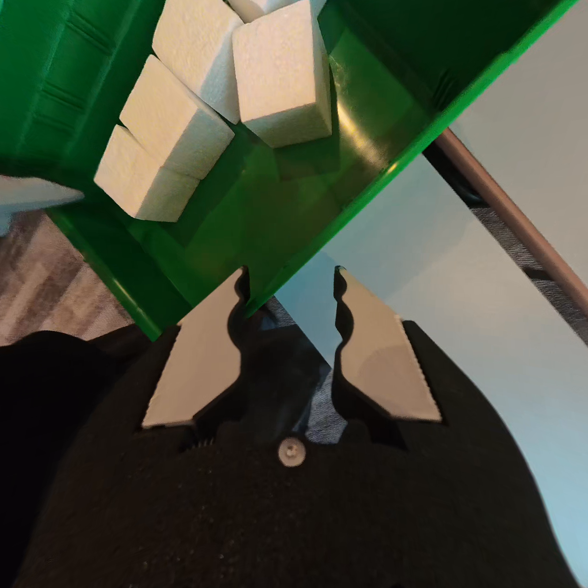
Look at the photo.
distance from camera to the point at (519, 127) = 6 inches
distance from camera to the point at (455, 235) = 7 inches
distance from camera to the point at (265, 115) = 6 inches
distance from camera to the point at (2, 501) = 6 inches
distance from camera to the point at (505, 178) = 7 inches
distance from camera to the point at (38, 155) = 7 inches
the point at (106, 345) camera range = 12 inches
